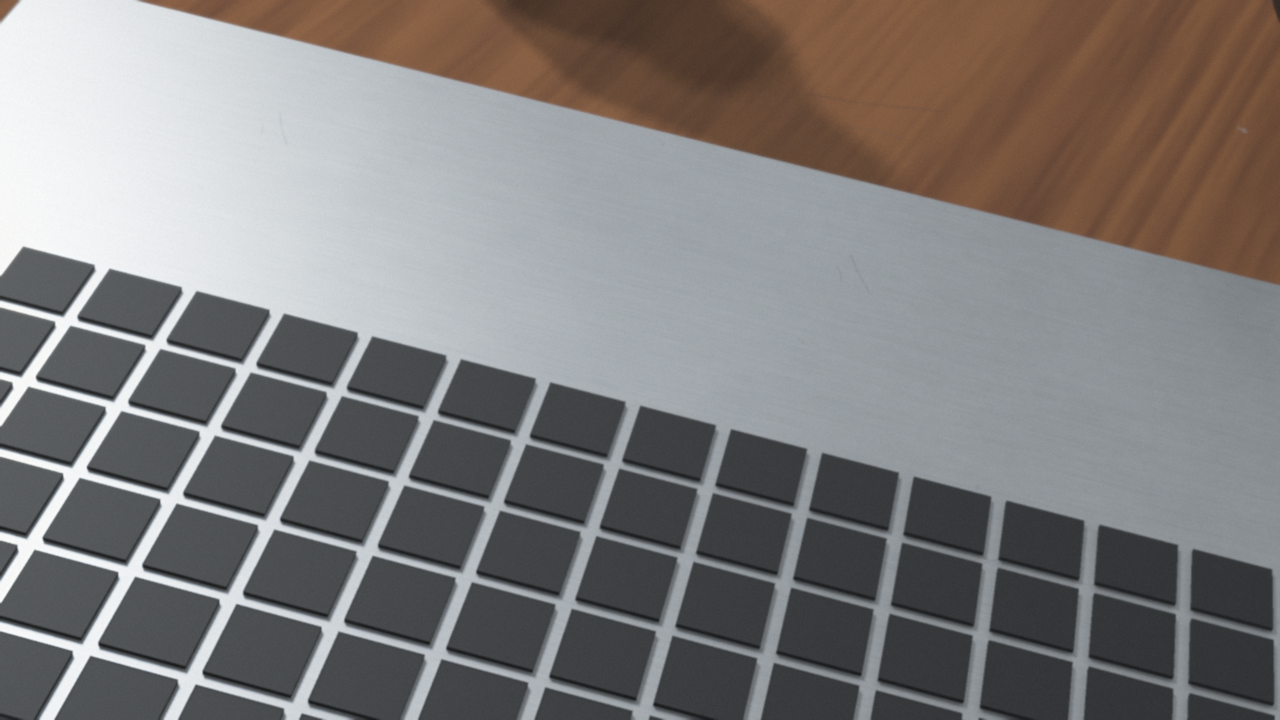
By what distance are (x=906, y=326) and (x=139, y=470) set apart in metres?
0.167

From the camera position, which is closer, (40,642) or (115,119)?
(40,642)

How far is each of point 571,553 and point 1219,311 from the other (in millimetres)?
174

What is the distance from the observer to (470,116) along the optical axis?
48.0 centimetres

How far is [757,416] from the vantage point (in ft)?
1.368

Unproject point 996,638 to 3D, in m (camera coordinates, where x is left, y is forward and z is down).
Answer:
(-0.067, 0.381, 0.052)

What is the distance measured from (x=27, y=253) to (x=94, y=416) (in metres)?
0.051

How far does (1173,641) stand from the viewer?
1.265ft

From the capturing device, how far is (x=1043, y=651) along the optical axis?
38.0 centimetres

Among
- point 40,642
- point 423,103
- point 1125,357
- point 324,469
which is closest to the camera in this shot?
point 40,642

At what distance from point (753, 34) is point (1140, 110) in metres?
0.105

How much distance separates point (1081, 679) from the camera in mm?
377

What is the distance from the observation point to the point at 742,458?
406mm

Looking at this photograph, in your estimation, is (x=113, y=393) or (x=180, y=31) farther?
(x=180, y=31)

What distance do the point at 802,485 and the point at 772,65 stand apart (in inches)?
6.55

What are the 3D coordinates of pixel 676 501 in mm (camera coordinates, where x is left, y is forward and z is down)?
(-7, 395, 27)

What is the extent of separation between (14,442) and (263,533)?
0.168 feet

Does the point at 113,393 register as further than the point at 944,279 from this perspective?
No

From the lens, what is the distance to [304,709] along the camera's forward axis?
347 millimetres

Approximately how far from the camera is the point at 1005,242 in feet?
1.550

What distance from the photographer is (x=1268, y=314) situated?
0.466m

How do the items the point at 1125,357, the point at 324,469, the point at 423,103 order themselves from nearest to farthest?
the point at 324,469 → the point at 1125,357 → the point at 423,103

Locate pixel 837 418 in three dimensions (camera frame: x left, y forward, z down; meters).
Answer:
(-0.041, 0.420, 0.012)
